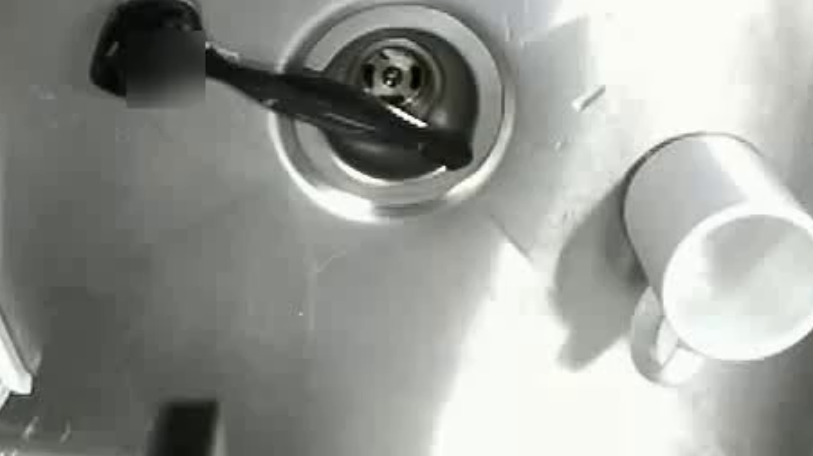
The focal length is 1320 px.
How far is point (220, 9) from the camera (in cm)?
67.6
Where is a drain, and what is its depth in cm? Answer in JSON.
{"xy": [401, 51], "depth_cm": 68.8}
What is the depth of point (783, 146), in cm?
71.8
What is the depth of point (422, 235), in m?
0.739
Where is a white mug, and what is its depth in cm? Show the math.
Pixel: (738, 253)
Opposite edges: (723, 134), (737, 360)
Apparent size = sqrt((737 - 723)^2 + (360 - 134)^2) = 226 px
Real size: about 12.2 cm
Distance = focal length * real size / apparent size = 1320 * 12.2 / 226 = 71.3 cm
